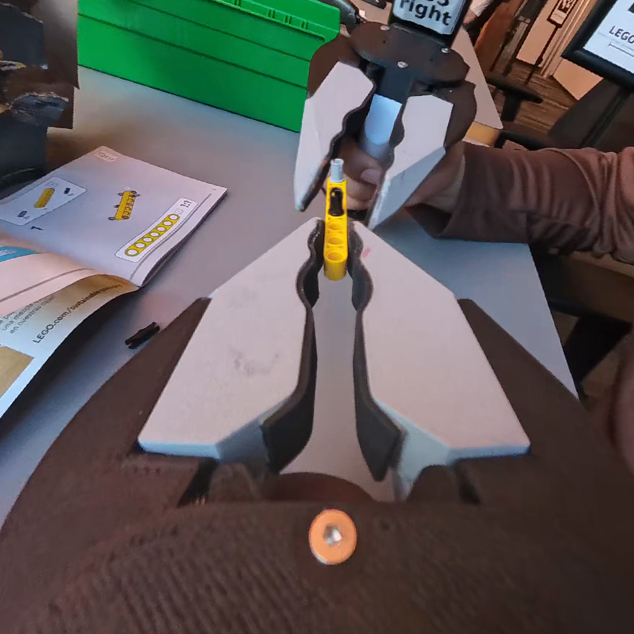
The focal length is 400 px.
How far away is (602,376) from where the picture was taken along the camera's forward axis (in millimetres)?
528

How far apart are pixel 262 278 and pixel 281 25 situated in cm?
34.4

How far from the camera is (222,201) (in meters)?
0.29

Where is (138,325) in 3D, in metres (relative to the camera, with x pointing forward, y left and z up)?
(0.208, 0.089, -0.002)

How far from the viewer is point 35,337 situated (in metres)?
0.17

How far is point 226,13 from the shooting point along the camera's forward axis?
0.33m

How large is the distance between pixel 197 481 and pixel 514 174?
36.3 cm

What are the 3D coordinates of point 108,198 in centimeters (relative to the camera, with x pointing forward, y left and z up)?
(26.0, 13.6, 8.0)

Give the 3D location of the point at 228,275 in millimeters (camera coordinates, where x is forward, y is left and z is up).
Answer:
(247, 54, 28)

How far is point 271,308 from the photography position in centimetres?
9.4

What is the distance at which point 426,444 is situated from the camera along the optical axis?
68 millimetres

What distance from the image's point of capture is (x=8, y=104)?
209 mm

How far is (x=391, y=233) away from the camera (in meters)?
0.33

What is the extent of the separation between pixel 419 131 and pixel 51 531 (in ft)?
0.63

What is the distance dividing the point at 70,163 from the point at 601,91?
1.34m

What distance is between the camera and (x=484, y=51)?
3029mm
